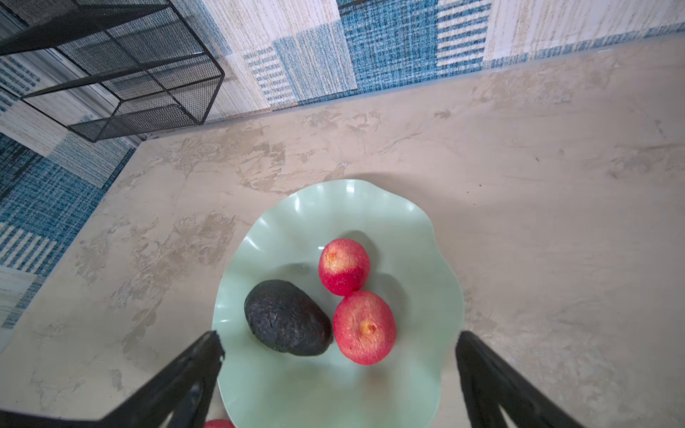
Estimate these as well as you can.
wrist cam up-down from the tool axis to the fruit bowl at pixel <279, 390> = 0.14 metres down
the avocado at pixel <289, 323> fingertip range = 0.14 metres
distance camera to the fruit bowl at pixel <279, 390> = 0.21 metres
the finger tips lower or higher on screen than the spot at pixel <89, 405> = Higher
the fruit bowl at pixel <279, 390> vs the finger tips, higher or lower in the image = Lower
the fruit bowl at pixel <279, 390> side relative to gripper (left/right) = Left
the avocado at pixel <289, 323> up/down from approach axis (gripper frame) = 0.09 metres down
